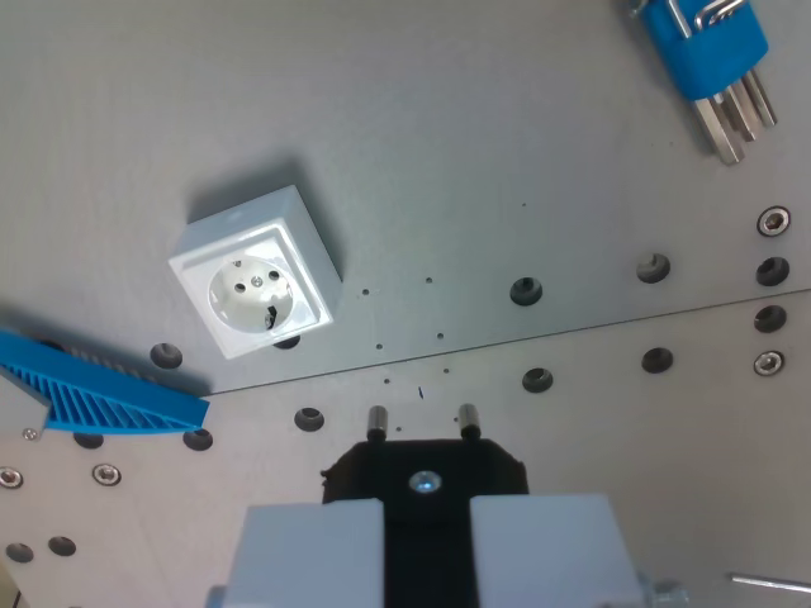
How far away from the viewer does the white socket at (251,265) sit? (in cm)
Roughly 38.1 centimeters.
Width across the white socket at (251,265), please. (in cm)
Roughly 7.3 centimeters.
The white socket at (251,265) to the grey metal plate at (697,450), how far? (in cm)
That's roughly 30.8 centimeters.
